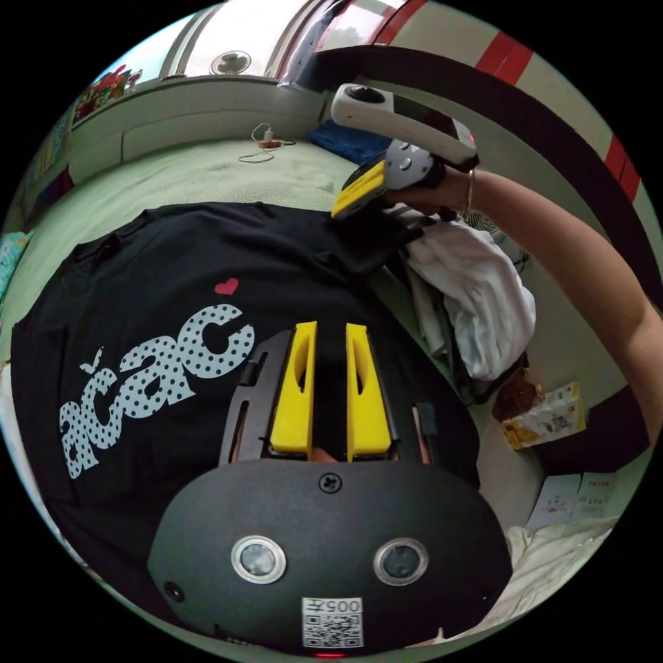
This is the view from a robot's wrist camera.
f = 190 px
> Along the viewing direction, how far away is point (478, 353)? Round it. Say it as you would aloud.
Twenty-five centimetres
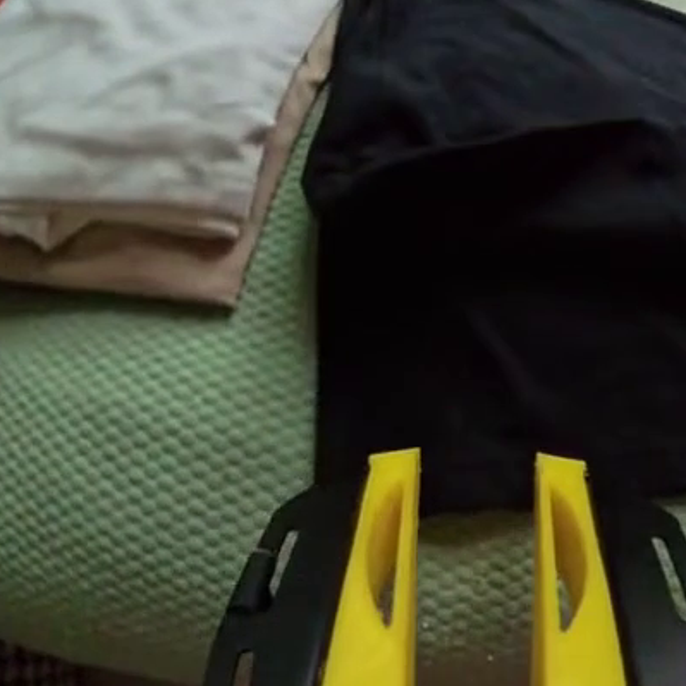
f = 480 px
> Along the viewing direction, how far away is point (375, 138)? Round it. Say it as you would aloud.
Eighteen centimetres
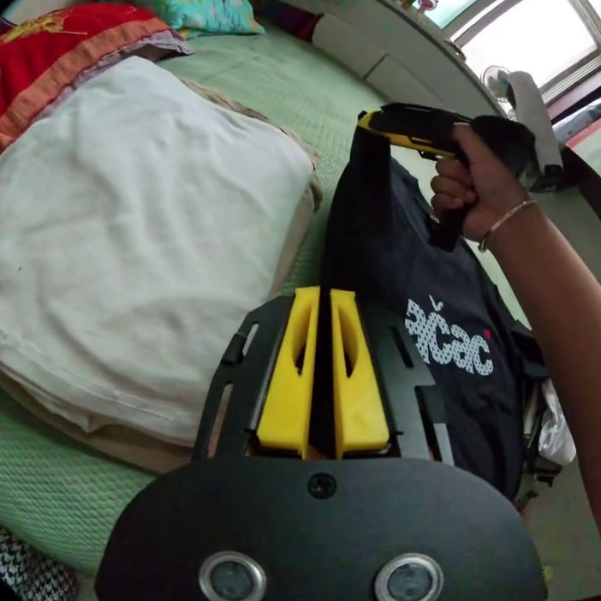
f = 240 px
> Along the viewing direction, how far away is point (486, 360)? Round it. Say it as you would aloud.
Fifty centimetres
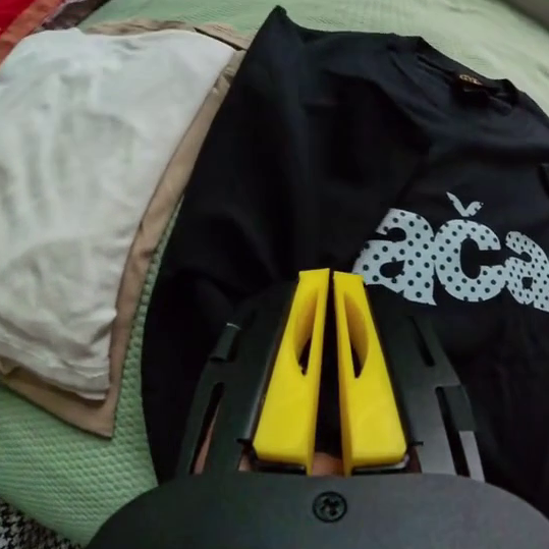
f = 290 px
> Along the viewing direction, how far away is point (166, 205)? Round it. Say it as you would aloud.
Twenty-eight centimetres
